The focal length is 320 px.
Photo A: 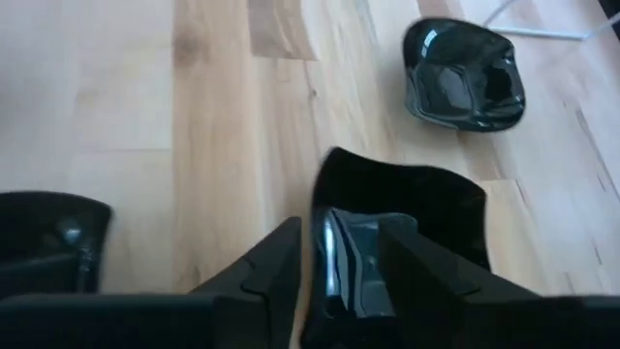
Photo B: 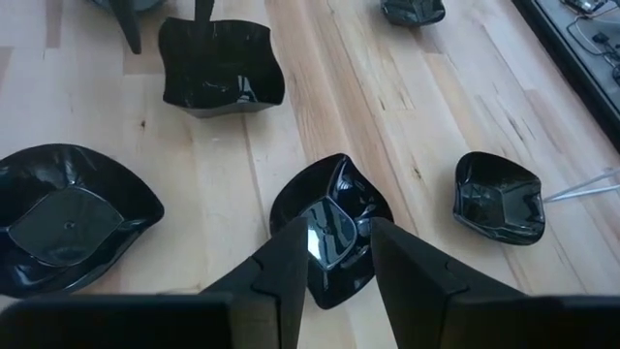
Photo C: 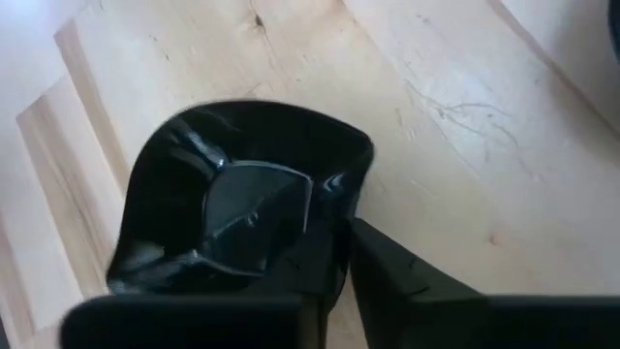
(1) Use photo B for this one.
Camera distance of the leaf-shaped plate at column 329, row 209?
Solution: Roughly 8.7in from the viewpoint.
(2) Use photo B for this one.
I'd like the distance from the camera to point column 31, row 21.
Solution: Roughly 9.8in.
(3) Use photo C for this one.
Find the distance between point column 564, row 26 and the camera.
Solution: Roughly 4.2in.
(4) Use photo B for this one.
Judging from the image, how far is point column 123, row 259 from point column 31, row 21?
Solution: It comes to 8.2in.
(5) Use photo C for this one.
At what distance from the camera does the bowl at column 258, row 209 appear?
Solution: The depth is 4.4in.
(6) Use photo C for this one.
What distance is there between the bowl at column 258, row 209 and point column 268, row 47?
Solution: Around 2.8in.
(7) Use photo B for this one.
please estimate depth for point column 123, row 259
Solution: 8.0in from the camera.
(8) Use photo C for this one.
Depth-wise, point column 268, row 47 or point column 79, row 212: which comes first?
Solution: Point column 268, row 47.
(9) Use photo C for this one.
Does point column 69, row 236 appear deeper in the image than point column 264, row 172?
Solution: yep
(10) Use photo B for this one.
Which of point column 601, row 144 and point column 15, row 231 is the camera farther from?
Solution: The farther one is point column 601, row 144.
